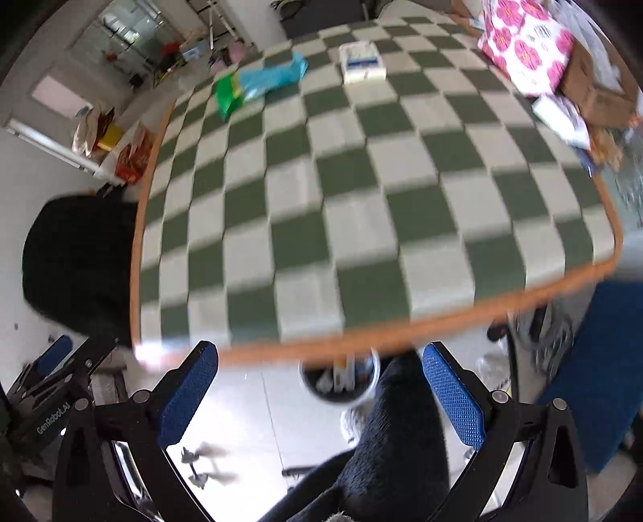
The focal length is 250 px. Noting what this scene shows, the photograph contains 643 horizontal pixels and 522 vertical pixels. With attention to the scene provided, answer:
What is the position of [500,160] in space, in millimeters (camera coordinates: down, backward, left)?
(-157, -246, -250)

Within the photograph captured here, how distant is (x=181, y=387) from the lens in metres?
0.076

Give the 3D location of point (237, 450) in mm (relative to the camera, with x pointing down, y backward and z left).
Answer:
(921, -1016, 424)

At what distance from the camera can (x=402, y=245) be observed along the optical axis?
268 mm

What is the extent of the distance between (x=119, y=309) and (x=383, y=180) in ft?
3.170

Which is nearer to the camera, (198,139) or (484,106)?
(484,106)

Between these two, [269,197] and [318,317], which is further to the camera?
[269,197]

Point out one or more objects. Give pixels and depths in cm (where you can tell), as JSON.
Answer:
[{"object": "blue panel", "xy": [595, 361]}, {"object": "white trash bin", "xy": [340, 384], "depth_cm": 75.8}]

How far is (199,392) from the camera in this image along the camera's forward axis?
0.090 m

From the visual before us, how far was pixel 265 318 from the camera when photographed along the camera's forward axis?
299mm

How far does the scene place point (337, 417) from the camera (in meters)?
0.926

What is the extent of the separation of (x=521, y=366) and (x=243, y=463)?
1.314 m

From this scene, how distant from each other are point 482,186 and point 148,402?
0.361 meters

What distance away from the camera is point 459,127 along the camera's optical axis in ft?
0.886

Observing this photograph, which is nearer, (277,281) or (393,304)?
(393,304)

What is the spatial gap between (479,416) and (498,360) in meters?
1.035

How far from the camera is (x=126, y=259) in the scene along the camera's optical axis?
2.484 ft

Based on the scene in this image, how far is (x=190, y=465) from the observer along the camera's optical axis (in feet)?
3.276
